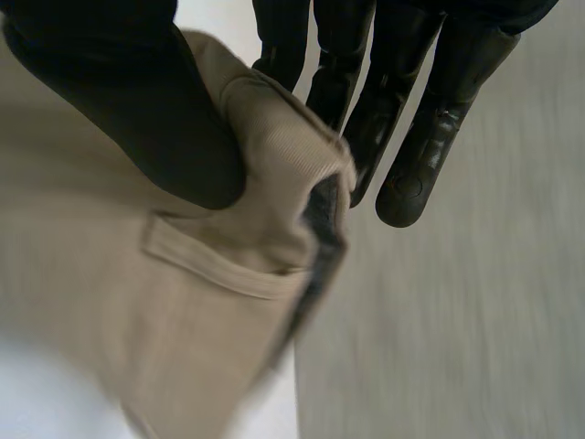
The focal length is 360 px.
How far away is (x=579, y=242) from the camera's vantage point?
48.7 cm

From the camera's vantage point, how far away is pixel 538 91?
0.517 m

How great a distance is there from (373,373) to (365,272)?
0.534 feet

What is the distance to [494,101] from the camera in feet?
1.765

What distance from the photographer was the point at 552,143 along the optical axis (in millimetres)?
506

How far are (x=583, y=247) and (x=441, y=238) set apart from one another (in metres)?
0.179

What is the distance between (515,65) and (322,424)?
64.6 cm

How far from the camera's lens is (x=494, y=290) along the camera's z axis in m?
0.522

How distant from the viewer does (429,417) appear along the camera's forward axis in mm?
543

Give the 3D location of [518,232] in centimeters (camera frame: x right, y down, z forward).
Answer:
(33.1, 2.3, 51.5)

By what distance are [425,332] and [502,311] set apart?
112 mm

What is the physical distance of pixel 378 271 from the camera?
58.6 cm

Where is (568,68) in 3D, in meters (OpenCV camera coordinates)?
(0.394, -0.210, 0.505)

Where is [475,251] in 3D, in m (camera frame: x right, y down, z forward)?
(0.278, 0.053, 0.535)

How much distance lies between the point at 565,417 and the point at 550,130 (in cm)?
39.4

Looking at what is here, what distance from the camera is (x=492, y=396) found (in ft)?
1.684

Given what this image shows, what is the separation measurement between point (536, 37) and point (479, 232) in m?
0.296

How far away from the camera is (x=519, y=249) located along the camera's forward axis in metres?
0.513
